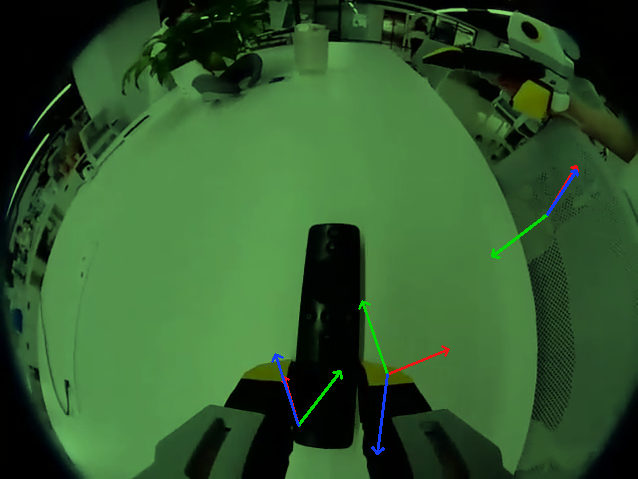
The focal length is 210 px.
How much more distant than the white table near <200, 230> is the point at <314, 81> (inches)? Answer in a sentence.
In this image, the point at <314, 81> is behind the white table near <200, 230> by roughly 6.2 inches.
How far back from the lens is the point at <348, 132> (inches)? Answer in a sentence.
The point at <348, 132> is at a depth of 9.2 inches.
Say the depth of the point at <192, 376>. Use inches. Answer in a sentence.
From where the picture was taken, the point at <192, 376> is about 4.7 inches away.
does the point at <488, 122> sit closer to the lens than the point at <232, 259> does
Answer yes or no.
No.
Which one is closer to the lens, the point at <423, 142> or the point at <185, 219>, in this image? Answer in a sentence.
Of the point at <423, 142> and the point at <185, 219>, the one in front from the camera's view is the point at <185, 219>.
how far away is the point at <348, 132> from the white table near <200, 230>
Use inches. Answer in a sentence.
The distance from the white table near <200, 230> to the point at <348, 132> is 8.1 inches.
